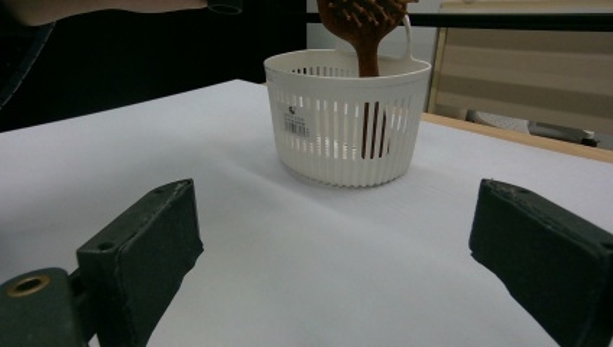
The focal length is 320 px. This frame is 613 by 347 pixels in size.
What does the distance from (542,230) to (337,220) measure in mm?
186

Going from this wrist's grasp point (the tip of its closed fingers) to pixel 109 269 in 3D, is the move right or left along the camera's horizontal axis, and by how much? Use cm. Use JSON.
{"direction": "left", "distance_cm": 4.5}

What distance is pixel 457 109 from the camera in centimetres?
154.4

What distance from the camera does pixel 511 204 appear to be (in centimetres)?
7.6

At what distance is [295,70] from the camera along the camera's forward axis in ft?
1.174

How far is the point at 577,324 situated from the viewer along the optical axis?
0.061 meters

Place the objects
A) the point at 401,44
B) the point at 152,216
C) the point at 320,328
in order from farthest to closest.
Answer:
the point at 401,44, the point at 320,328, the point at 152,216

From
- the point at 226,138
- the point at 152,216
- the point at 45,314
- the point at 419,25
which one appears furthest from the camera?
the point at 419,25

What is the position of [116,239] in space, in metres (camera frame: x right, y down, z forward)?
(-0.037, 0.013, 0.061)

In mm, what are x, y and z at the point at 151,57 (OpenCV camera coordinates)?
(-482, -361, 973)

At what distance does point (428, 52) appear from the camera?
4.514 feet

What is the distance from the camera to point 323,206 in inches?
10.59

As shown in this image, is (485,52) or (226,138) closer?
(226,138)

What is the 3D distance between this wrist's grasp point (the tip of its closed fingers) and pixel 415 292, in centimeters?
11.3

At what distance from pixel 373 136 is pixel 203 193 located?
163mm

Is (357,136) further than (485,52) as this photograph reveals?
No

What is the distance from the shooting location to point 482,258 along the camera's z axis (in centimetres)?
8.8

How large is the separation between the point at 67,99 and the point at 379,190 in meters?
0.885

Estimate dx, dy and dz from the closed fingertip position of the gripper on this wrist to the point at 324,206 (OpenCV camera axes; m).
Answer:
(0.007, 0.022, 0.156)

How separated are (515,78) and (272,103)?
4.194 ft

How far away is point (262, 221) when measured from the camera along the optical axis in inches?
9.90

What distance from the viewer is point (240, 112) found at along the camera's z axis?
49.9 centimetres

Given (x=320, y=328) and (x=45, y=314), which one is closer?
(x=45, y=314)

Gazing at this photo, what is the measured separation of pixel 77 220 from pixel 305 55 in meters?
0.276

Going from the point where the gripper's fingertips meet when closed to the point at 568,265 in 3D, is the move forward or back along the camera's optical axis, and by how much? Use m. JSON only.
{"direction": "back", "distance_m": 0.051}

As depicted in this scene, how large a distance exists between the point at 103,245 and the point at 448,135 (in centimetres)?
40.6

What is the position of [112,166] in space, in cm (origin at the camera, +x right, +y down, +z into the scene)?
(-21.3, -0.7, 34.4)
